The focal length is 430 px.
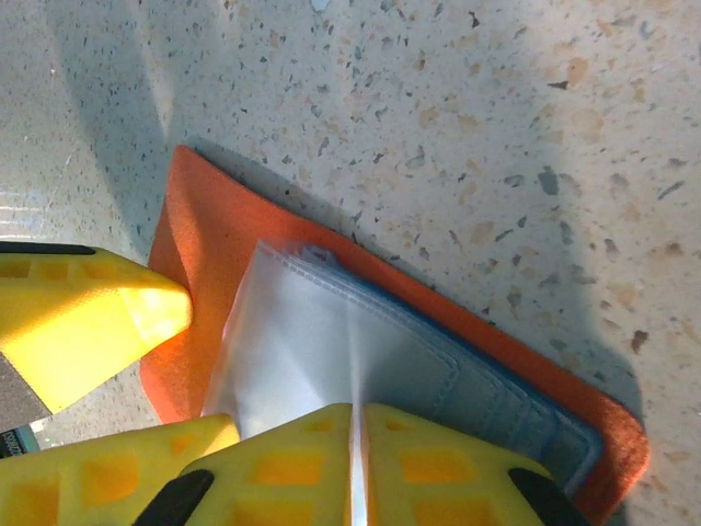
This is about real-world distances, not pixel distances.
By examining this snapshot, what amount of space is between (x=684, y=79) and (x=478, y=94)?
0.03 m

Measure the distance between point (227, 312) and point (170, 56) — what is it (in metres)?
0.09

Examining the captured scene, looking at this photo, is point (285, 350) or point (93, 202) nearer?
point (285, 350)

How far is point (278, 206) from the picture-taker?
116 millimetres

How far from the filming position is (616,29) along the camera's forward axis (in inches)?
2.61

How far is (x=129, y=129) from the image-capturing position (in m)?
0.17

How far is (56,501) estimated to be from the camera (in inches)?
3.16

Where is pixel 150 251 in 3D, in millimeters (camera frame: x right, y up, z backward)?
(-76, 6, -161)

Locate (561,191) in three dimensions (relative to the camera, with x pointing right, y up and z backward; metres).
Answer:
(0.036, 0.013, -0.073)

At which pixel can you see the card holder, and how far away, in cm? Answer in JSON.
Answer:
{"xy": [192, 219], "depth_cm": 14.0}

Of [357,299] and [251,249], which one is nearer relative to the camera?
[357,299]

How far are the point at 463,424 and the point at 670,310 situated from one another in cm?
4.0

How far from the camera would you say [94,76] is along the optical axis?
19.0cm

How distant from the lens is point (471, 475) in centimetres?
6.3

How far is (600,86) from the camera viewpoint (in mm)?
68

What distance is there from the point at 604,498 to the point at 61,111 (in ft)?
0.89

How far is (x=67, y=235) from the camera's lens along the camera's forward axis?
0.740ft
